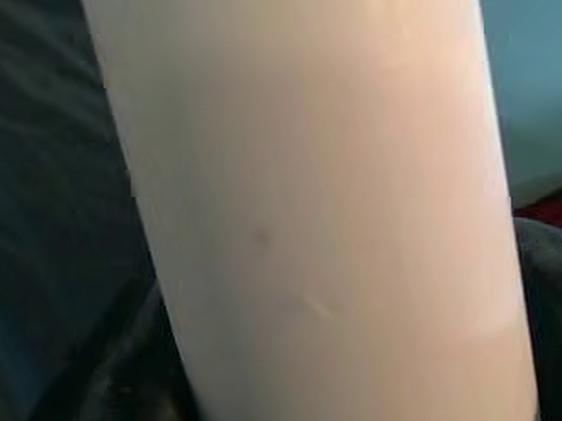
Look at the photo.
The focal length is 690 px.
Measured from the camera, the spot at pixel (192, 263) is 6.0 cm away.
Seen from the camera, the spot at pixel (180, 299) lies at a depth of 6.2 cm.
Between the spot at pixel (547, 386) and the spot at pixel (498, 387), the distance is 0.8 cm.
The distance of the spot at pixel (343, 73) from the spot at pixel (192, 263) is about 2.1 cm.
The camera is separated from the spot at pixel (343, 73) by 5.5 cm.
